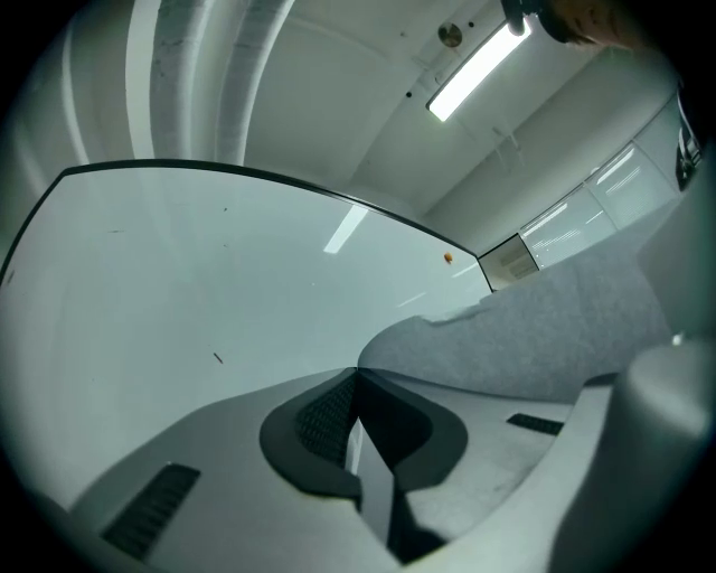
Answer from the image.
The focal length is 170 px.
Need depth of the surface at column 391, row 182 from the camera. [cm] Roughly 204.4 cm
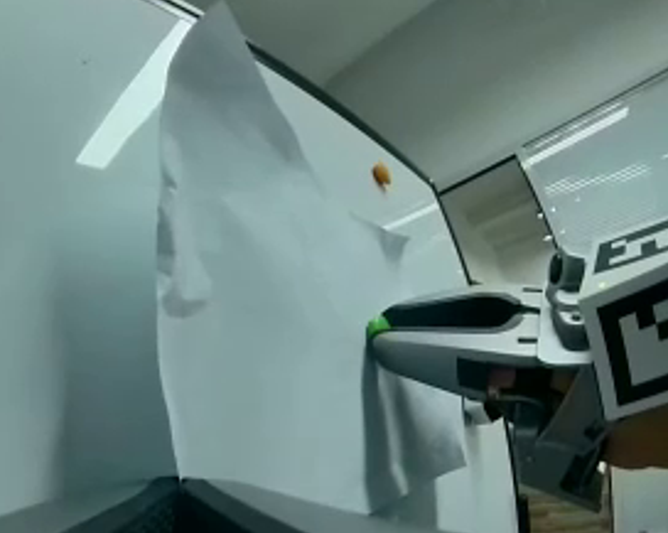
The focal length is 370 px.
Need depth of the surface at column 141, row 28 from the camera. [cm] Roughly 18.4 cm
